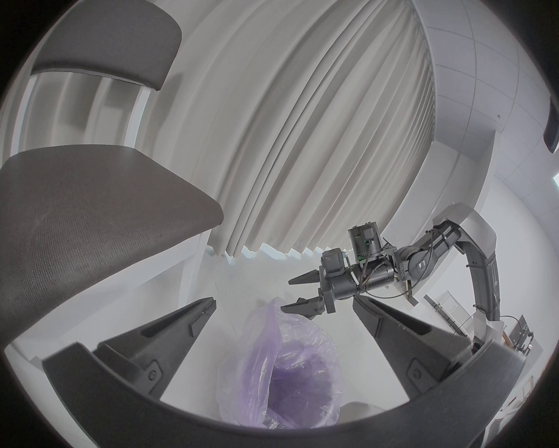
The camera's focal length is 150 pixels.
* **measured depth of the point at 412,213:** 235.2 cm
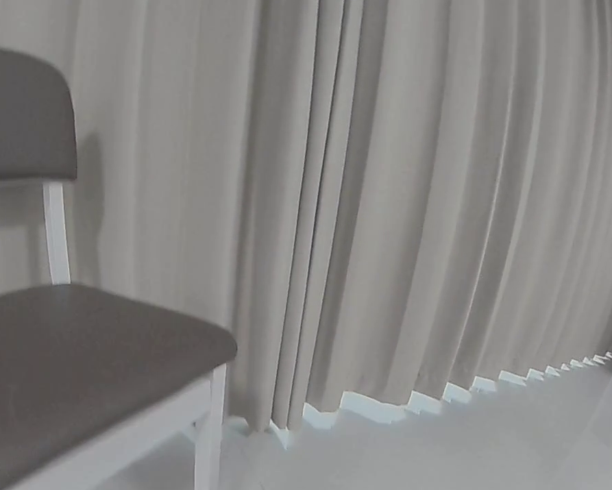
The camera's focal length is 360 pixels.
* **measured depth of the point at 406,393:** 104.9 cm
